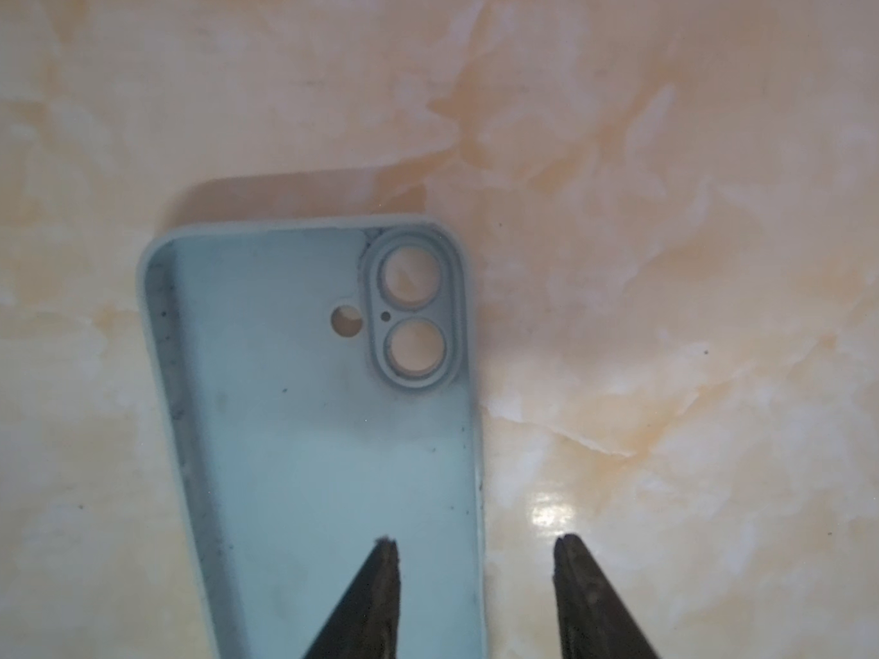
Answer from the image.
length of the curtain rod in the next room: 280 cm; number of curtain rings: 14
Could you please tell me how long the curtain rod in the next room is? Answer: The curtain rod is 280 cm long.
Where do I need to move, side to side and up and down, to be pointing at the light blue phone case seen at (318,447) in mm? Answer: left 41, then up 5
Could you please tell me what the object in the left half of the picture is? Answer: It is an empty light blue phone case.
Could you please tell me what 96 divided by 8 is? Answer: It is 12.
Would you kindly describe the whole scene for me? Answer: An empty light blue phone case lies with its inside facing up on a glossy, marble-patterned surface in cream and peach tones. Two dark gripper tips reach in from the bottom edge, and a bright light reflection shows on the surface.
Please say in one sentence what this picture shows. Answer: The picture shows a light blue phone case on a shiny marbled surface, with two dark gripper fingers at the bottom edge.
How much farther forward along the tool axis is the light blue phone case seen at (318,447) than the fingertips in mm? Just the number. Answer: 28
